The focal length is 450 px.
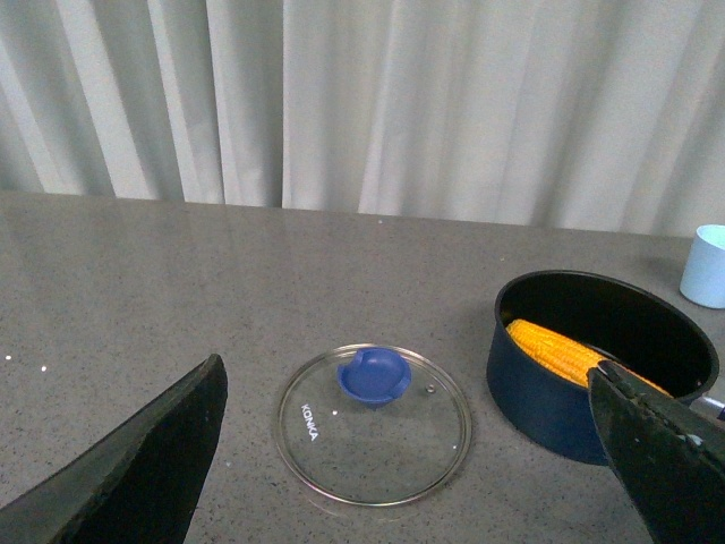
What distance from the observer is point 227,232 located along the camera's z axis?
27.34 inches

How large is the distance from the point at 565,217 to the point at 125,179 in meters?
0.734

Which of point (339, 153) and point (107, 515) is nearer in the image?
point (107, 515)

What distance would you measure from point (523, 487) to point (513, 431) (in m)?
0.054

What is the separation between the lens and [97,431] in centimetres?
37.7

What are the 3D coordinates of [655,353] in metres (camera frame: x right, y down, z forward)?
(0.269, 0.068, 0.410)

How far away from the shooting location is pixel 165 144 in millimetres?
740

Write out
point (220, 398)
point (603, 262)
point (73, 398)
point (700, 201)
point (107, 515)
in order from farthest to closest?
point (700, 201)
point (603, 262)
point (73, 398)
point (220, 398)
point (107, 515)

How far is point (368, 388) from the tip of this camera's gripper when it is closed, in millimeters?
273

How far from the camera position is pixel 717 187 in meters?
0.674

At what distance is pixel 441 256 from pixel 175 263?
368mm

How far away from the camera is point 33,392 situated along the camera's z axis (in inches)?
16.23

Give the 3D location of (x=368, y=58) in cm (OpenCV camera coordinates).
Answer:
(1.1, -30.8, 62.9)

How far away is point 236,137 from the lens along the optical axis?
68.0 centimetres

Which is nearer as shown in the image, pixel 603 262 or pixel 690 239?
pixel 603 262

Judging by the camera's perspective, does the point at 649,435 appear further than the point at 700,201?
No

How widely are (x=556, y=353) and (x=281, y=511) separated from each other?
0.249 metres

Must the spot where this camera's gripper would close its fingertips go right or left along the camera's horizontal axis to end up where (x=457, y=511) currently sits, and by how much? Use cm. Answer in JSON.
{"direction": "right", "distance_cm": 6.0}

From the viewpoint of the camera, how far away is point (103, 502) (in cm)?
6.1

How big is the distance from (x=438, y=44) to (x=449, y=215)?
0.259 m

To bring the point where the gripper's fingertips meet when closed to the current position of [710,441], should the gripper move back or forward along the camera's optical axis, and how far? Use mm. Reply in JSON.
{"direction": "back", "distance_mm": 30}

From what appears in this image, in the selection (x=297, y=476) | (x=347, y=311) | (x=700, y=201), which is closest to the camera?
(x=297, y=476)

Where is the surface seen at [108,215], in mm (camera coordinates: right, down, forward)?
(-419, -104, 743)

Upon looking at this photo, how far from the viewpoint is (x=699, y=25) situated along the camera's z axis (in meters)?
0.567

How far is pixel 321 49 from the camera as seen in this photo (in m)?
0.618

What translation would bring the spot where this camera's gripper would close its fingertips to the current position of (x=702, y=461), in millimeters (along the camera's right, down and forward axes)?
(45, 7, -31)

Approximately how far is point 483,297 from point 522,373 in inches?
8.22
